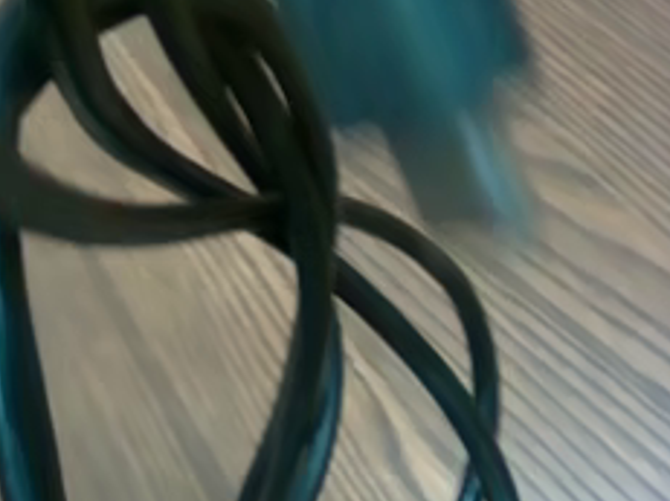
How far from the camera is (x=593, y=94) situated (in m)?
0.439

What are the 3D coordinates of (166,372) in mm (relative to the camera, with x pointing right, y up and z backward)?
(-73, -53, -404)

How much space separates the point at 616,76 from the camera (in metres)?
0.442

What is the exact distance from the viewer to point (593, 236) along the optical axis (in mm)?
404

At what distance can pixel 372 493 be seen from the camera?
0.364m

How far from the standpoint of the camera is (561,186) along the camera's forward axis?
1.372 feet

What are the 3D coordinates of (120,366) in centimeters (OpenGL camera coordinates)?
(-9.5, -5.2, -40.9)

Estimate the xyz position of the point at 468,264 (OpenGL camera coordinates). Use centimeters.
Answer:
(5.2, -0.6, -40.7)

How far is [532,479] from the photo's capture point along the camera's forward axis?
1.176 ft

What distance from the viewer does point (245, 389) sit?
39.4 cm

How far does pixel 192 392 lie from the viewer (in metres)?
0.397

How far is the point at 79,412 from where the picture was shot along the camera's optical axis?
40.1 centimetres
